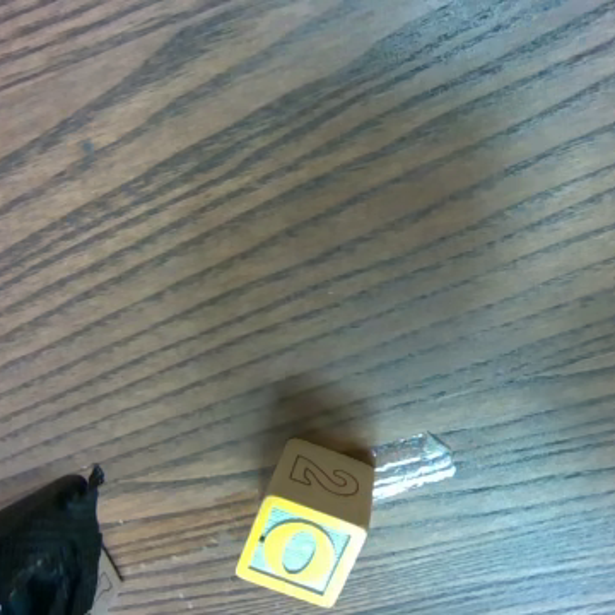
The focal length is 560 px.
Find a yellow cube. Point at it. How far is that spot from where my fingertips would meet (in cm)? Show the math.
Where the fingertips would meet: at (388, 508), depth ~ 9.5 cm
Yellow cube: at (310, 530), depth ~ 15.0 cm
Forward = object depth - fingertip depth = 15.0 - 9.5 = 5.5 cm
Right of the fingertips ~ -2.1 cm
Down from the fingertips ~ 2.6 cm
Distance = sqrt(forward**2 + right**2 + down**2) = sqrt(5.5**2 + (-2.1)**2 + 2.6**2) = 6.4 cm
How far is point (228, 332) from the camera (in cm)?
16.6
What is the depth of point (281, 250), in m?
0.16
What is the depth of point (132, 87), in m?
0.14
